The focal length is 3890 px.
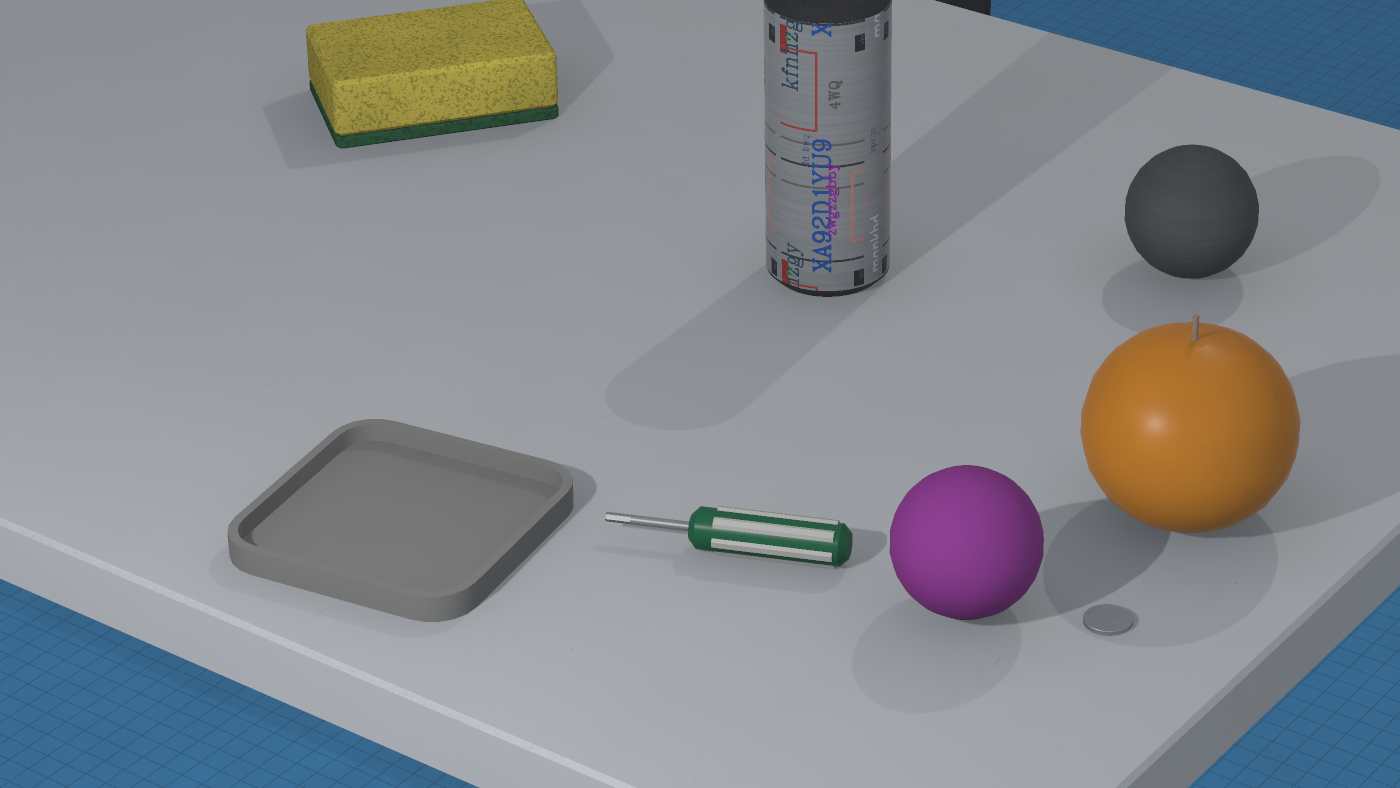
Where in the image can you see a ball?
[1191,211]

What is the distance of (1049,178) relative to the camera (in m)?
1.744

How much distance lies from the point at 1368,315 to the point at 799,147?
249 mm

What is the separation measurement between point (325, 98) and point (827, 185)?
28.7 centimetres

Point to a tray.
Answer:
[401, 519]

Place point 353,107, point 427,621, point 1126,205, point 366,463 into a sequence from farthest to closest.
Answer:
point 353,107
point 1126,205
point 366,463
point 427,621

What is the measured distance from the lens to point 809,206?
162.7 cm

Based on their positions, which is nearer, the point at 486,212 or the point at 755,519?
the point at 755,519

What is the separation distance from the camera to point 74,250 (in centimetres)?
170.0

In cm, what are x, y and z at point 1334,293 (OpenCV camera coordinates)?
(26.9, -4.3, 164.7)

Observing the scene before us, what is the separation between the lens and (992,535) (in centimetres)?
140.2

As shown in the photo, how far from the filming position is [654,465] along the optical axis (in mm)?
1535

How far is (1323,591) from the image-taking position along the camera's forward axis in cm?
144.9

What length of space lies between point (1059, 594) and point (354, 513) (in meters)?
0.274

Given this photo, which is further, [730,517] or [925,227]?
[925,227]

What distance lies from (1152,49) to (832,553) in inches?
74.56

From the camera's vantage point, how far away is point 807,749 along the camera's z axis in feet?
4.485

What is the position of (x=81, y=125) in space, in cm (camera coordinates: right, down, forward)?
(-28.7, -12.5, 180.8)

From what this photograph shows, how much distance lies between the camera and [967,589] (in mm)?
1406
